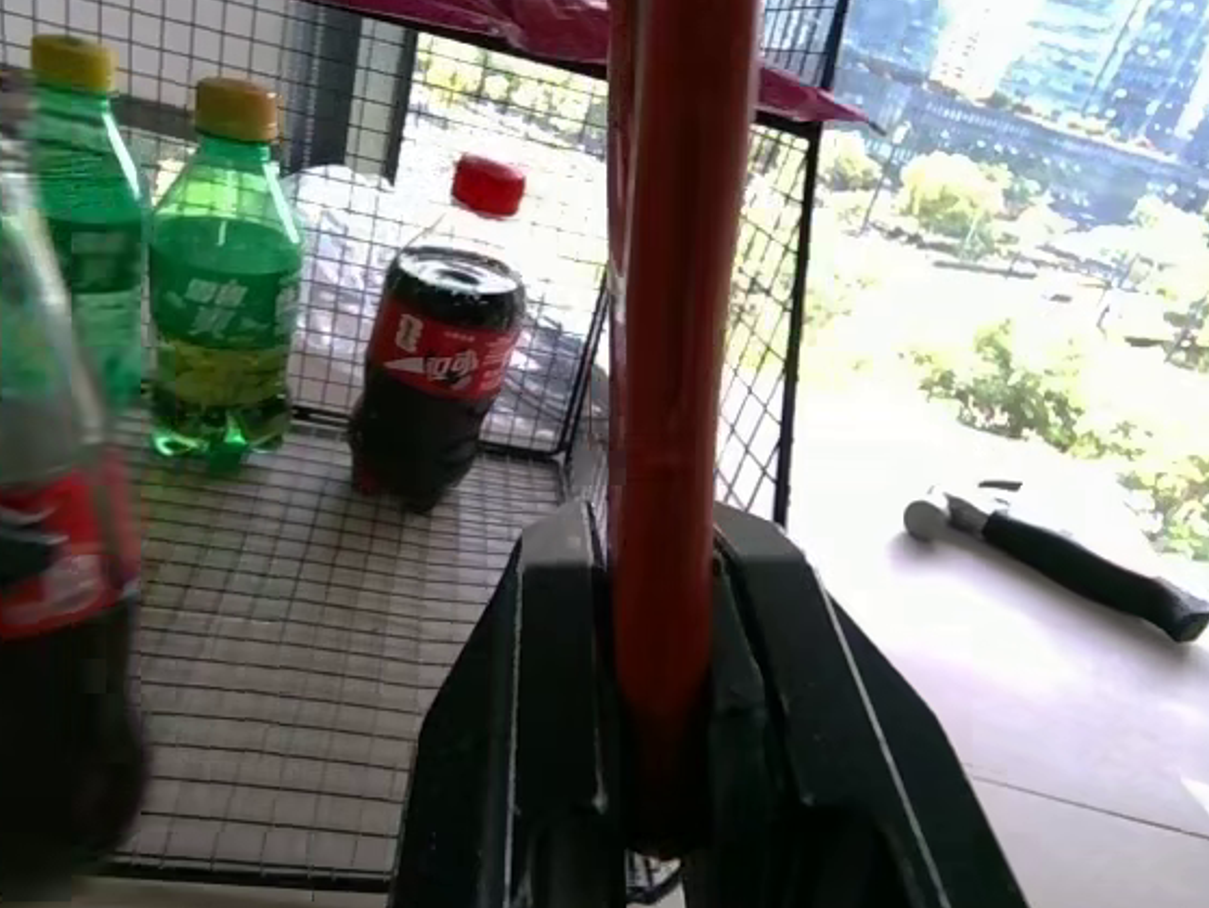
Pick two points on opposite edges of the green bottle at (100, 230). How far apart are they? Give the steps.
True size ≈ 13.7 cm
Endpoints: (54, 36), (138, 388)
Size in the image = sqrt((138 - 54)^2 + (388 - 36)^2) = 362 px
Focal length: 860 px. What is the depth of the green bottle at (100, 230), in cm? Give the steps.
Distance from the camera = focal length * true size / size in the image = 860 * 13.7 / 362 = 32.5 cm
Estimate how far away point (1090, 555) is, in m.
0.52
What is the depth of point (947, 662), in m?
0.42
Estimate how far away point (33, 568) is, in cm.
16.0
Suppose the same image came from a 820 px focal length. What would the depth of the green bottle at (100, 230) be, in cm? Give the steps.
Distance from the camera = focal length * true size / size in the image = 820 * 13.7 / 362 = 31.0 cm
